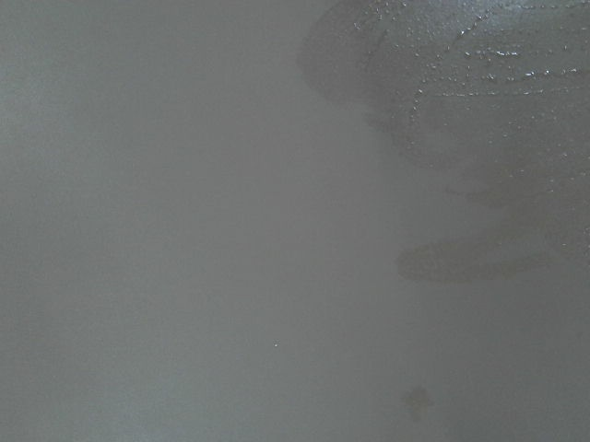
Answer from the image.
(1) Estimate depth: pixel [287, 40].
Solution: 0.339 metres
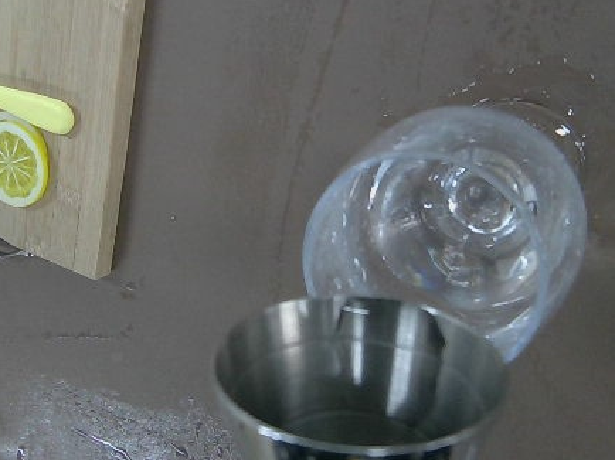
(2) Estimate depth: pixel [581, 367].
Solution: 0.351 metres
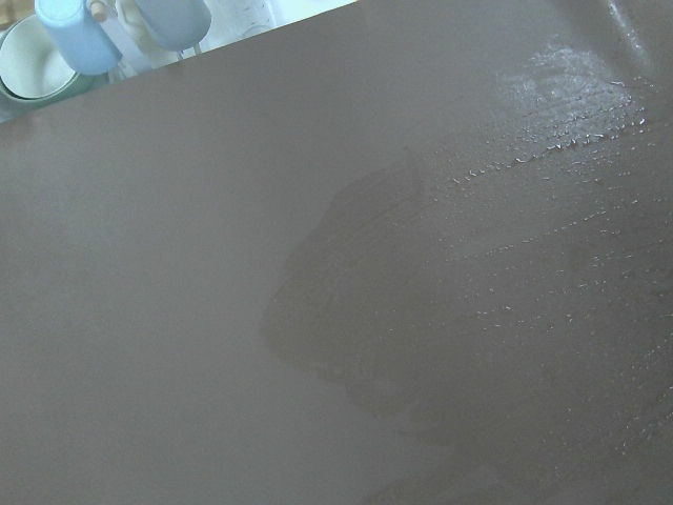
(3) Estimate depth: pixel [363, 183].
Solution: 0.487 metres
